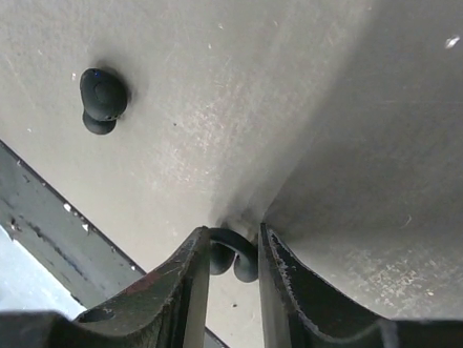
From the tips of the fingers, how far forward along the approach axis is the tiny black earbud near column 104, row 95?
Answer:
Approximately 3.7 centimetres.
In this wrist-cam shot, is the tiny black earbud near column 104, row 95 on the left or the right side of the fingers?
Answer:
Should be left.
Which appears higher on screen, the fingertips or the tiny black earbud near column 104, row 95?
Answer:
The tiny black earbud near column 104, row 95 is higher in the picture.
